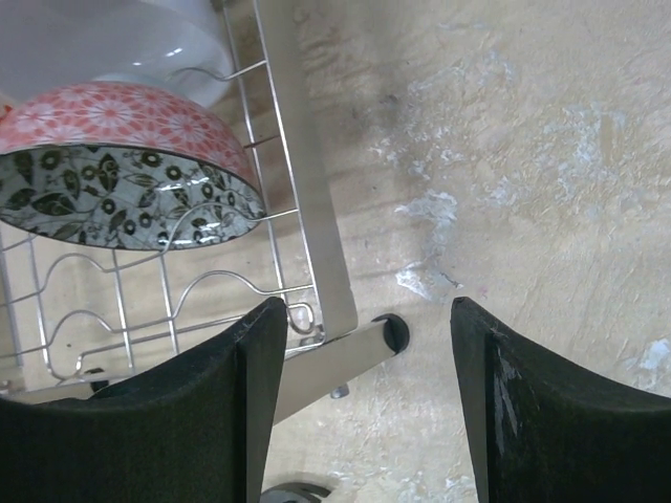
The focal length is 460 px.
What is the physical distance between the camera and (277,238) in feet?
0.951

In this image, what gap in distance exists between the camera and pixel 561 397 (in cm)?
6.5

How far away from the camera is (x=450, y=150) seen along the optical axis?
23.4cm

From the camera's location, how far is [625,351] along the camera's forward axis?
197 millimetres

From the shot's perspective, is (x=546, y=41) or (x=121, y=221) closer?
(x=546, y=41)

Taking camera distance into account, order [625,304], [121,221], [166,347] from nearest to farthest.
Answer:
[625,304], [121,221], [166,347]

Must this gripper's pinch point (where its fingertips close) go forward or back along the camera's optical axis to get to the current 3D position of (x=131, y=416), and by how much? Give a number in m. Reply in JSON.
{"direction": "back", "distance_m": 0.092}

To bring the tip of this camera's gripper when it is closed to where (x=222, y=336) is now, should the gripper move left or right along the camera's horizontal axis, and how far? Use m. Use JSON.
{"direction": "left", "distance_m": 0.038}

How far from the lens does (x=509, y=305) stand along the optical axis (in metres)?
0.223

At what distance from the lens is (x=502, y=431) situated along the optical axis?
88 millimetres

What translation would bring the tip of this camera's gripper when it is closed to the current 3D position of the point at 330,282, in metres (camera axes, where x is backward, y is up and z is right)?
(-0.048, 0.004, -0.013)

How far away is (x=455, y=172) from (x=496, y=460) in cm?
16.7

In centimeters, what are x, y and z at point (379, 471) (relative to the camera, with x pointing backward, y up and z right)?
(-26.1, -12.8, 2.6)

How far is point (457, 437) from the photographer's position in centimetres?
23.8

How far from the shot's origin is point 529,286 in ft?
0.713

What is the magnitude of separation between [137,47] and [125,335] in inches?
8.42

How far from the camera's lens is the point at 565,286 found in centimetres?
20.9

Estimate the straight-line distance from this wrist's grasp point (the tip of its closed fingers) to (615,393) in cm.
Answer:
8.7

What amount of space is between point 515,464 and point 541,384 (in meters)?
0.017

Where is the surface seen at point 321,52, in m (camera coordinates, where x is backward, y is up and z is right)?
(-0.269, 0.116, -0.008)

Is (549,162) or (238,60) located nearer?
(549,162)

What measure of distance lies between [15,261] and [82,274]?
93 mm

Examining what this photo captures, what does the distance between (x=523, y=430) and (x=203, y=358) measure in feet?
0.207

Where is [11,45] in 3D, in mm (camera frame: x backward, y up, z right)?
(-221, 94, -148)

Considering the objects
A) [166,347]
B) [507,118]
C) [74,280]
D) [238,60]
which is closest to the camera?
[507,118]

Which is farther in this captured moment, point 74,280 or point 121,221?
point 74,280

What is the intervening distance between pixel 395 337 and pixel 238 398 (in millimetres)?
159
